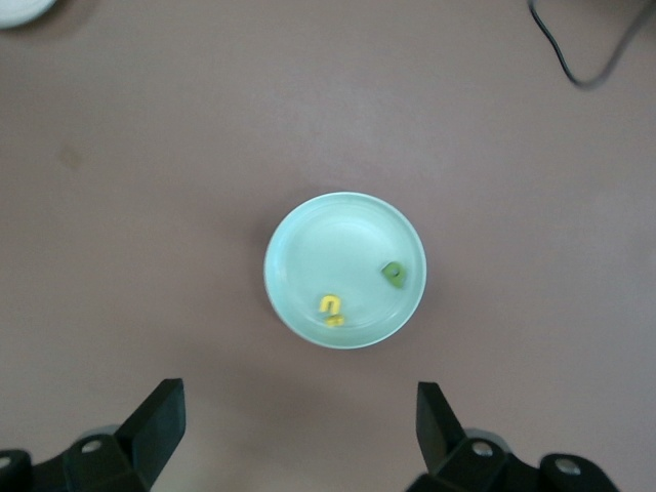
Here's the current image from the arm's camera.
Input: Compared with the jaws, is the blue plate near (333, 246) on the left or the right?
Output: right
